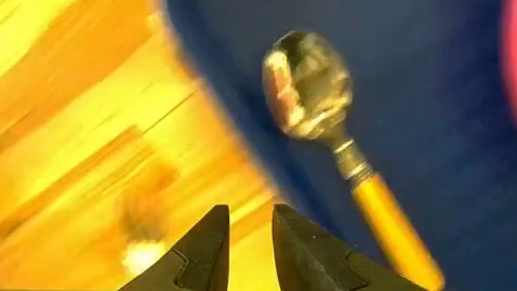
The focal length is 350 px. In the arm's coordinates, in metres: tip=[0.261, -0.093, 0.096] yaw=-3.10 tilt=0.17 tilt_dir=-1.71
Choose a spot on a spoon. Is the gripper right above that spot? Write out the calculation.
Spoon: pixel (308, 92)
Spot straight below the gripper: (234, 159)
Offset right in the image: about 0.040 m
Offset up in the image: about 0.040 m
Image right, in the arm's axes = (cos(yaw), sin(yaw)) = (cos(-3.10), sin(-3.10)) = (-0.999, -0.042)
Image up, in the arm's axes = (-sin(yaw), cos(yaw)) = (0.042, -0.999)
Move = offset right * image right + offset up * image up = 0.040 * (-0.999, -0.042) + 0.040 * (0.042, -0.999) = (-0.038, -0.042) m
Goal = tip + move = (0.261, -0.093) + (-0.038, -0.042) = (0.223, -0.135) m
Distance to move = sqrt((-0.038)^2 + (-0.042)^2) = 0.057 m
Lined up (within 0.02 m)? 0.057 >= 0.02, so no
